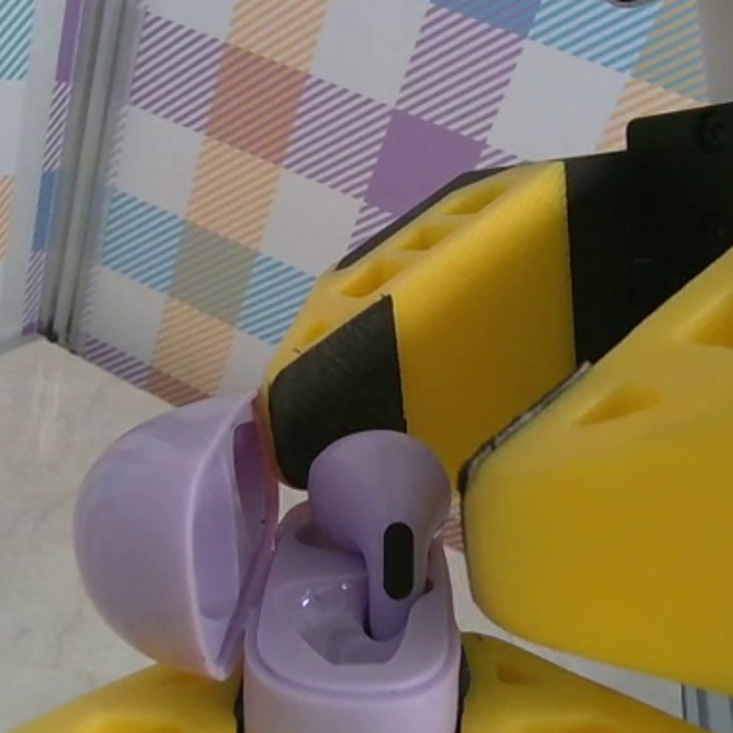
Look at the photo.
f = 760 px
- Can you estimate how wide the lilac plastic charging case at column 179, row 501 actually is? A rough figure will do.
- Around 2 cm
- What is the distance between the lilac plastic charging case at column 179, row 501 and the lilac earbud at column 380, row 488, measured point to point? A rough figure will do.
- Around 2 cm
